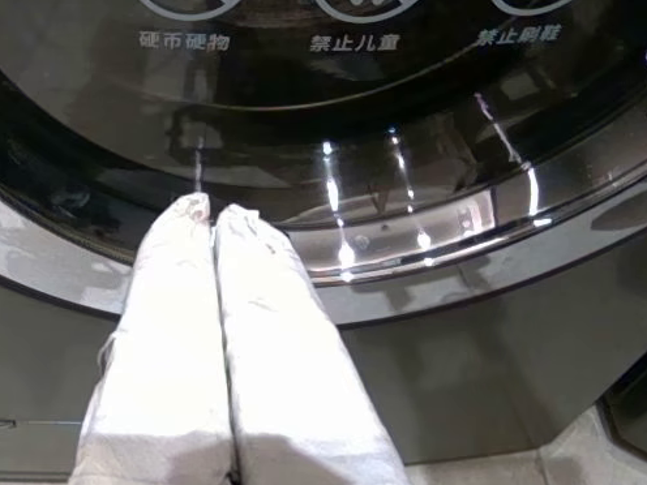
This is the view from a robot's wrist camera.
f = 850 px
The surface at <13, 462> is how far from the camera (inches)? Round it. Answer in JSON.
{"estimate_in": 27}
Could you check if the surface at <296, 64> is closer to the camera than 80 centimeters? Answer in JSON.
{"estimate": true}
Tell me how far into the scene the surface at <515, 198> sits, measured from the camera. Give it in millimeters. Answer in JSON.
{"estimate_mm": 507}
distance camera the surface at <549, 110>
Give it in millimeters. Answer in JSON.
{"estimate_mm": 467}
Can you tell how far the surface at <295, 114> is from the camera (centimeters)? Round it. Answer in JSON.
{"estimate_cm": 43}
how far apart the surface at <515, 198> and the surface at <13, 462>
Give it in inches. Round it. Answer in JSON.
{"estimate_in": 18}
